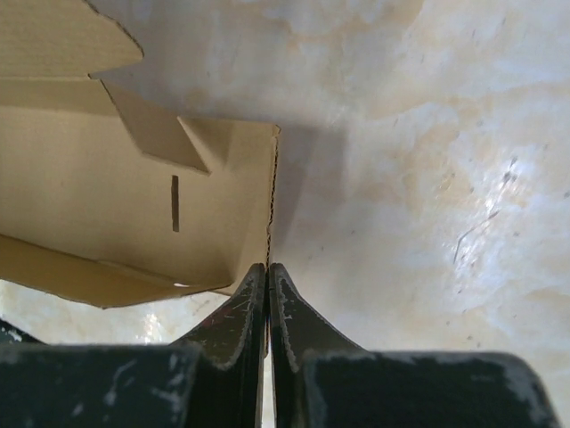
- Depth reading at point column 443, row 175 (inches)? Round it.
- around 7 inches
- At what distance from the camera does point column 193, row 260 appear (inches)? Round it.
- around 9 inches
- Give me the range from the camera to point column 403, row 54. [inches] Round it.
- around 7 inches
- what depth is point column 351, row 28 at
[inches] Round it.
- around 7 inches
- Distance to point column 540, row 271 exceeds distance to point column 28, row 56 by how much (inches)? Round it.
- around 1 inch
- How far back from the lens is point column 545, row 198 (inches)? Round it.
- around 7 inches
- So how far is point column 193, row 260 from point column 28, row 56 (inches)? Round it.
- around 5 inches
